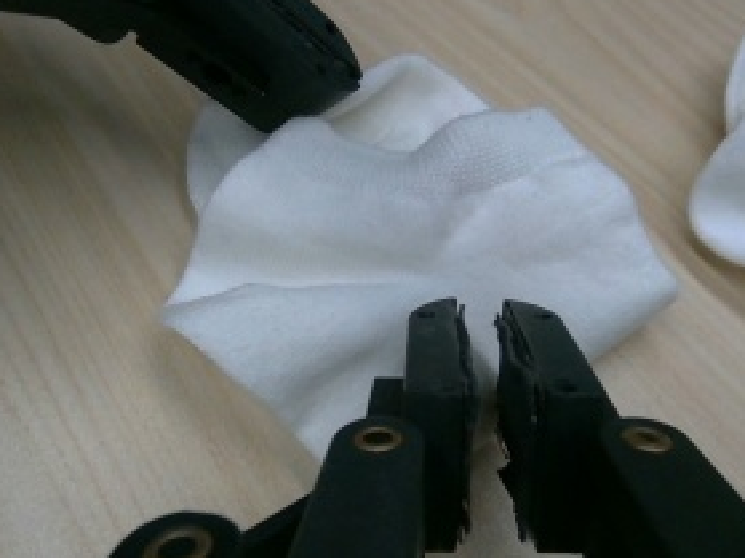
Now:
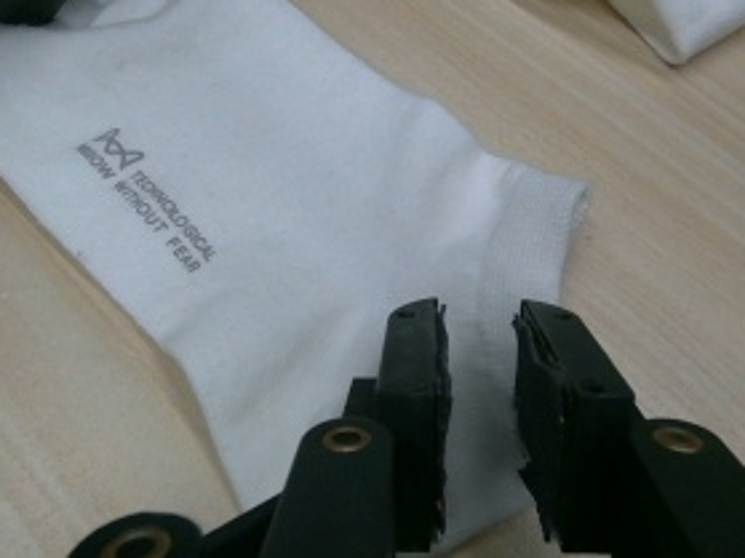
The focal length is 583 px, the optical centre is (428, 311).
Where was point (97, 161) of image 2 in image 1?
moved
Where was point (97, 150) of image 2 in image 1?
moved
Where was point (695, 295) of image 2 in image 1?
out of view
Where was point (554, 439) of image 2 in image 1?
on the gripper
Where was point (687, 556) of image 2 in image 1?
on the gripper
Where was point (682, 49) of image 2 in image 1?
out of view
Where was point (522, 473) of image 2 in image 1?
on the gripper
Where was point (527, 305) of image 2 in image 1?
on the gripper
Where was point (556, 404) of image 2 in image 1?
on the gripper
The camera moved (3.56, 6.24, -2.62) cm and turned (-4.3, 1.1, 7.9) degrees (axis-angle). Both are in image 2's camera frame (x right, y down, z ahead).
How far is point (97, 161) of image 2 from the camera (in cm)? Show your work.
Same point in image 1: it moved, so can't triangulate
Depth: about 12.8 cm
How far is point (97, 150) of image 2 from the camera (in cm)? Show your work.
Same point in image 1: it moved, so can't triangulate
Depth: about 12.9 cm
